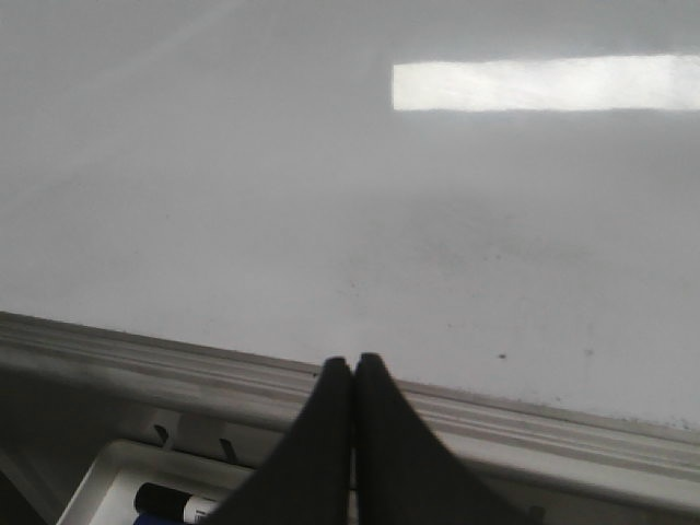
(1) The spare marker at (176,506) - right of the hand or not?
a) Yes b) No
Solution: b
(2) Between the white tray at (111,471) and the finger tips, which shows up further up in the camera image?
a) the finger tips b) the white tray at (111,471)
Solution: a
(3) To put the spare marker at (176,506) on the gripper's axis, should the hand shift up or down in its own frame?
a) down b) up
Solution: a
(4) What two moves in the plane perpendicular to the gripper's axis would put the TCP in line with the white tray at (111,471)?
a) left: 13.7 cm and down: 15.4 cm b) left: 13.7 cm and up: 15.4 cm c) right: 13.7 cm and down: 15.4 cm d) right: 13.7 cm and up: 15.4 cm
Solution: a
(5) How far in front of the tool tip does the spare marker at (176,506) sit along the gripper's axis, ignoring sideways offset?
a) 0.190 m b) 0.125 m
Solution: b
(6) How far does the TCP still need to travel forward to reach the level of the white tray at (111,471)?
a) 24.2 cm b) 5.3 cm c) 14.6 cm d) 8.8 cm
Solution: c
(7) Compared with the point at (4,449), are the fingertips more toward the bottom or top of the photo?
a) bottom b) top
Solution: b
